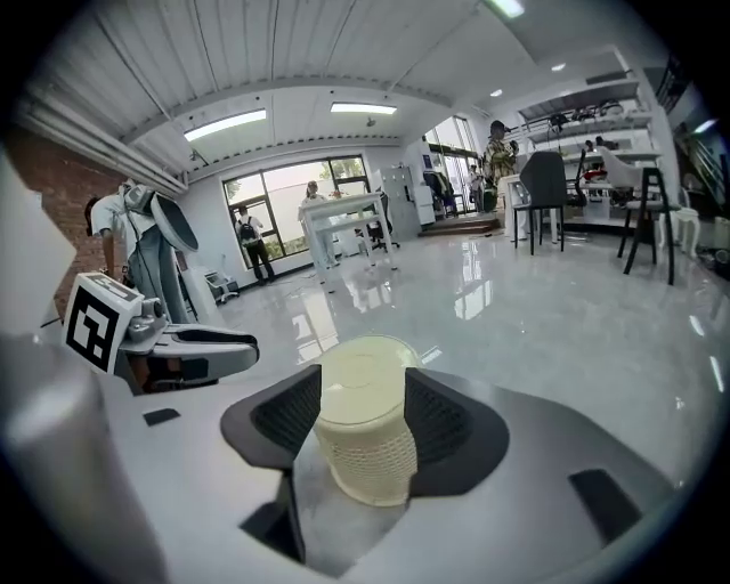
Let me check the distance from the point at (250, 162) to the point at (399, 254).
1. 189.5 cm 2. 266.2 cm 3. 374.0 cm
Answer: 3
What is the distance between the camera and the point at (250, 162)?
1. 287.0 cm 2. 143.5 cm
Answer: 1
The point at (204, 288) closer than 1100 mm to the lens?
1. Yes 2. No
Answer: 2
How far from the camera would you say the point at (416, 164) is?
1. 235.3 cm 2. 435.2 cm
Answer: 2
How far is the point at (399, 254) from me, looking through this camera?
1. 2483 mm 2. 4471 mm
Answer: 1
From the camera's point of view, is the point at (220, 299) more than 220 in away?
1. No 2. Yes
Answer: 1
